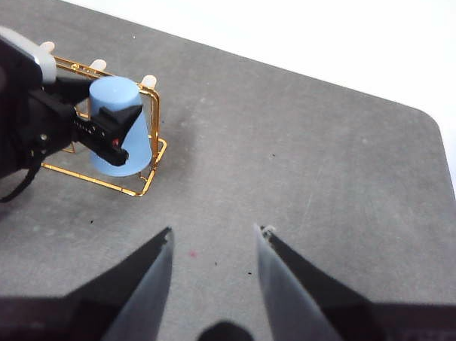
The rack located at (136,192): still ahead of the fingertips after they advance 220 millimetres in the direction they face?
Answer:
yes
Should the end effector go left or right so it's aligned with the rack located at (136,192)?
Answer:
Left, judging by the image.
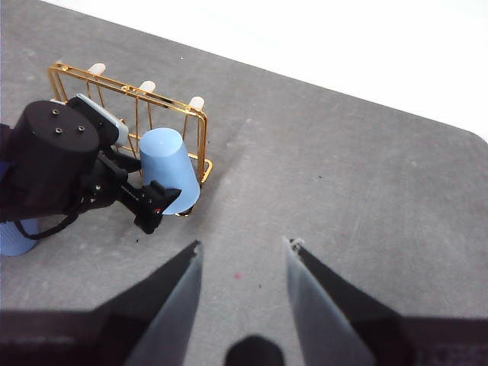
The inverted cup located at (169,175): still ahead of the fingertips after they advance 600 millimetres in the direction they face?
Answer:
no
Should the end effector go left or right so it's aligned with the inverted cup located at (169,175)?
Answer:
Left, judging by the image.
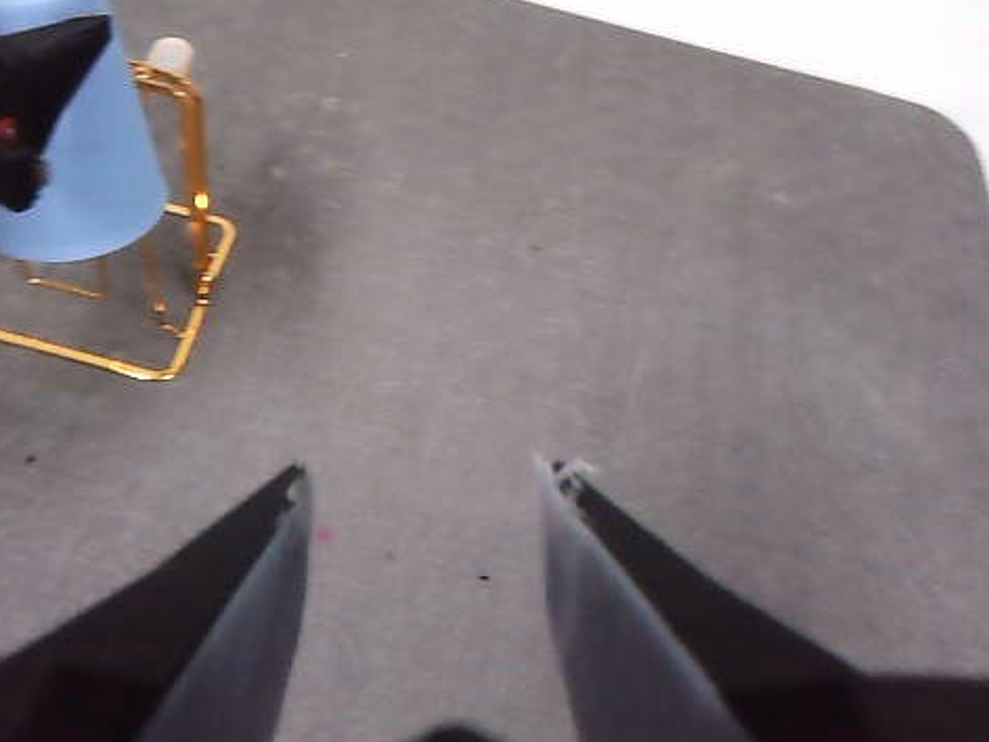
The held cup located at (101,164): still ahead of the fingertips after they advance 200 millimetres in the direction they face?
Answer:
yes
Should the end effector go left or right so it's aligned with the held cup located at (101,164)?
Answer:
Left, judging by the image.
